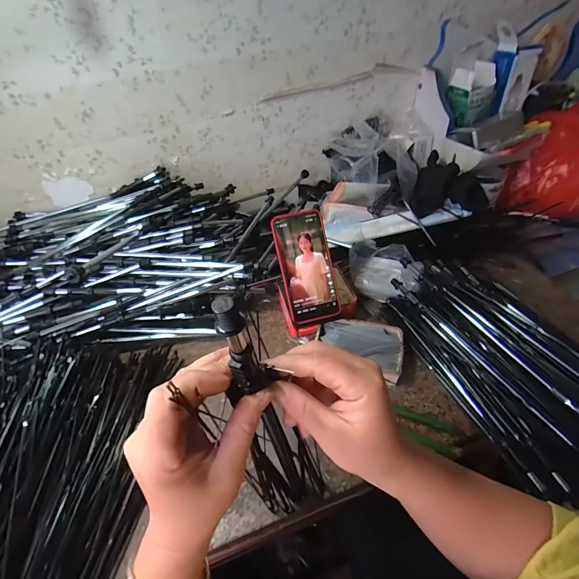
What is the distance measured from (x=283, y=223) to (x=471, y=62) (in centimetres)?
63.9

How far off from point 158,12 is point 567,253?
922 millimetres

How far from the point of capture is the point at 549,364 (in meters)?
0.436

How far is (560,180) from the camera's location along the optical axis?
74.0 cm

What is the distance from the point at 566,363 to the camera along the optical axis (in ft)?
1.408

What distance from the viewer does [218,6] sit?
1.960 feet

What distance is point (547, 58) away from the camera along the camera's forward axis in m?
0.841

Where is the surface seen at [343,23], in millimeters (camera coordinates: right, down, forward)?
(107, -527, 674)

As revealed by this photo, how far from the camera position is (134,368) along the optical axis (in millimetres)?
504

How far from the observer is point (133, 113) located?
0.655 m

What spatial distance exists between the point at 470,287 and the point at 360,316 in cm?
17.9

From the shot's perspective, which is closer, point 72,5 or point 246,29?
point 72,5

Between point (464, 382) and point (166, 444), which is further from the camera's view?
point (464, 382)

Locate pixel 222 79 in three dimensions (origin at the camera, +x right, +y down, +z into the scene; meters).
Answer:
(-0.130, -0.410, 0.666)

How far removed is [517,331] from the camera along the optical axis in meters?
0.467

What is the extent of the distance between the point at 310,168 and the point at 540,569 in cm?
80.6

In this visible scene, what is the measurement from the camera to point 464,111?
0.781 metres

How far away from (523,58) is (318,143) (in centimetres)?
47.6

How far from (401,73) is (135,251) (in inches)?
27.60

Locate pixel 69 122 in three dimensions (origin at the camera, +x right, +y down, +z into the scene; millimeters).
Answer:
(-407, -309, 630)

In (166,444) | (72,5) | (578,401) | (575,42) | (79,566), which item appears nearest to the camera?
(166,444)

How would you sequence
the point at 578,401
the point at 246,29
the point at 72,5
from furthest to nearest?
the point at 246,29 → the point at 72,5 → the point at 578,401

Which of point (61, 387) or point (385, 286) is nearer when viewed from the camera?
point (61, 387)
